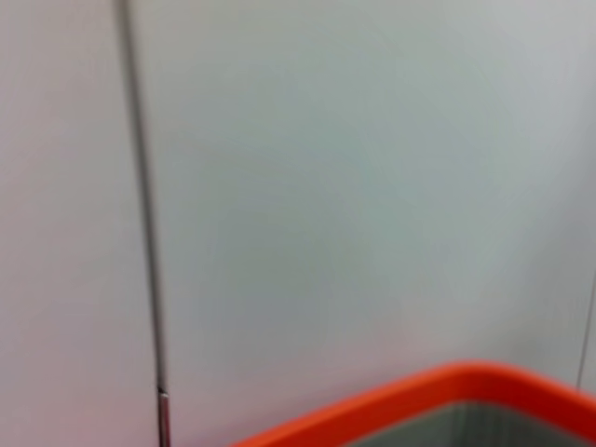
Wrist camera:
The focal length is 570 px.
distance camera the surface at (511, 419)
36.3 cm
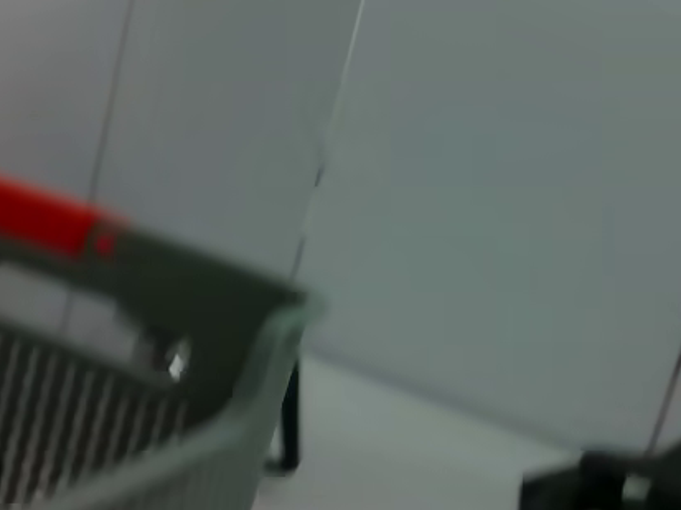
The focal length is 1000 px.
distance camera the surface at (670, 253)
91.4 cm
